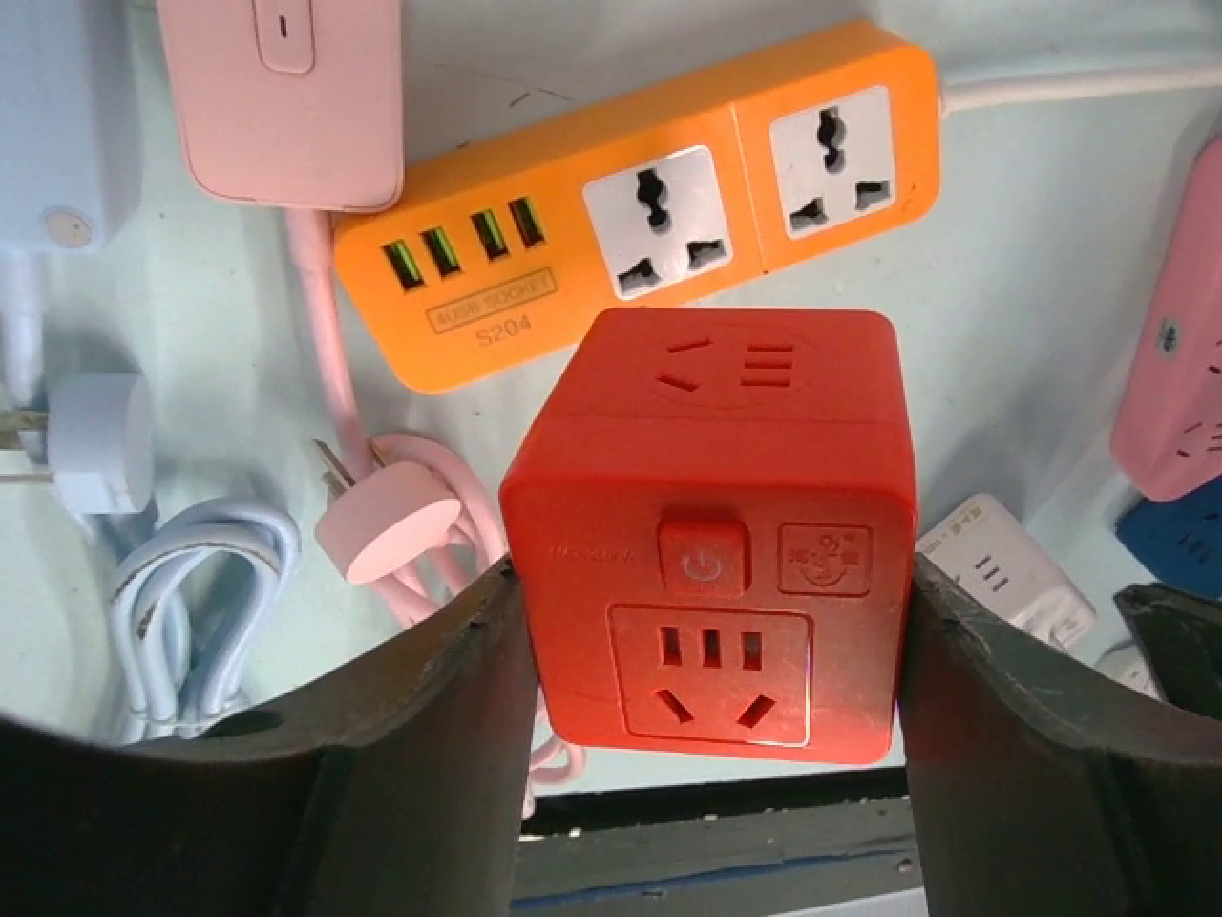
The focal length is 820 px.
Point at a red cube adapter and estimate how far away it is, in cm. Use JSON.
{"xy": [709, 488], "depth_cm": 11.0}
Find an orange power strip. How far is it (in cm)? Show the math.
Position in the image: (558, 224)
Endpoints: (356, 304), (937, 94)
Apparent size = sqrt((937 - 356)**2 + (304 - 94)**2) = 618 px
Physical size ~ 15.8 cm
Distance from the camera = focal length * physical size / apparent size = 820 * 15.8 / 618 = 21.0 cm
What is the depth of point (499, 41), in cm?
20.3
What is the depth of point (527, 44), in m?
0.205
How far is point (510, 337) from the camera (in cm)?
21.8
